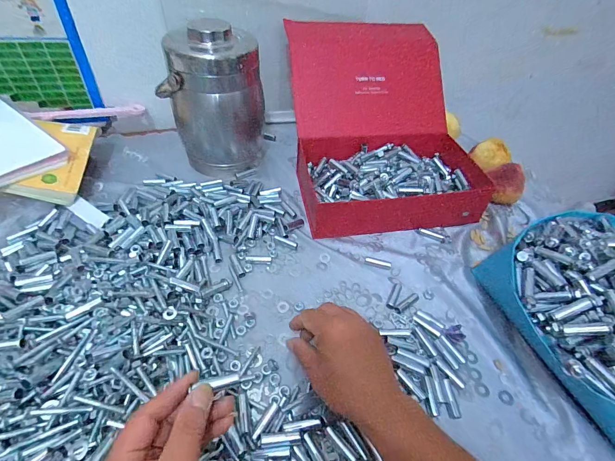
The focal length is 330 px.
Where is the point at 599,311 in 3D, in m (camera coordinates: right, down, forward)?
(0.304, 0.084, 0.341)

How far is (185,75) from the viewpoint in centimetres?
51.2

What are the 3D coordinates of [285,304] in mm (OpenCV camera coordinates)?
(-29, 101, 446)

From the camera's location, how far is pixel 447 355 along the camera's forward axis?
402 mm

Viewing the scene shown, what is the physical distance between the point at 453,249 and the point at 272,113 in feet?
1.653

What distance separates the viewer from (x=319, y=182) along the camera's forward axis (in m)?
0.590

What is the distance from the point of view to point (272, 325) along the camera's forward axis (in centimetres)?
42.2

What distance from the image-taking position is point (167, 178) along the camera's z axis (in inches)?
23.51

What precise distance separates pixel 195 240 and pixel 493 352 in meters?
0.430

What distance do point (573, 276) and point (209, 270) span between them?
0.457 metres

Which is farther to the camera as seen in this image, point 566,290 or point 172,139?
point 172,139

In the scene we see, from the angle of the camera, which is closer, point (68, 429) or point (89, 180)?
point (68, 429)

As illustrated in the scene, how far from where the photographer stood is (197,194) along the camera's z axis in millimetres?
555

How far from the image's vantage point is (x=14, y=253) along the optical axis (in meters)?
0.462

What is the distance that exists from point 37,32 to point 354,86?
559 mm

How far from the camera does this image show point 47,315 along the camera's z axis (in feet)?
1.210

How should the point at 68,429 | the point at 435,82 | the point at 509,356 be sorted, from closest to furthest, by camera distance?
1. the point at 68,429
2. the point at 509,356
3. the point at 435,82

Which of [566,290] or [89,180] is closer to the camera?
[566,290]

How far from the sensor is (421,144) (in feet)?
2.088

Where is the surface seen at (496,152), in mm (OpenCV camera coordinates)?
(361, -148, 624)

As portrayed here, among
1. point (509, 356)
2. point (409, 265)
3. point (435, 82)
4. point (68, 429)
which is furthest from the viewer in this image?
point (435, 82)

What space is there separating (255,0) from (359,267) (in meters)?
0.566

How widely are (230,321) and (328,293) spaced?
13.7 centimetres
